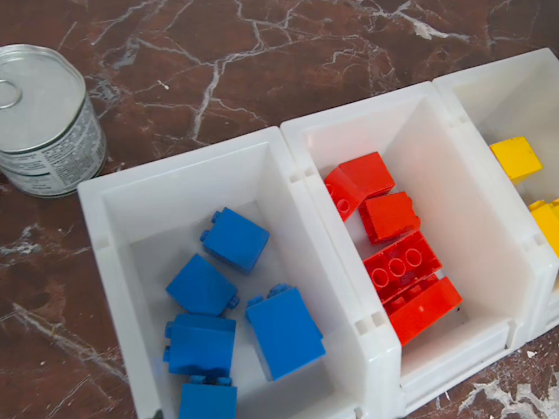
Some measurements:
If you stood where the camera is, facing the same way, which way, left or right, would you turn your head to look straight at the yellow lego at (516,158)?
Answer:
right
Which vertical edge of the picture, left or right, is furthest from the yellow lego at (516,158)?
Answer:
left
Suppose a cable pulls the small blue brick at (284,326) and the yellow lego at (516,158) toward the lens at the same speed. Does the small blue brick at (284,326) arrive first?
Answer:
yes
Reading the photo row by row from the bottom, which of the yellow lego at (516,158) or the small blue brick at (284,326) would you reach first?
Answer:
the small blue brick
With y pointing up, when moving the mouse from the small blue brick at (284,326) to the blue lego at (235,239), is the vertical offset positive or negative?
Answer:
positive
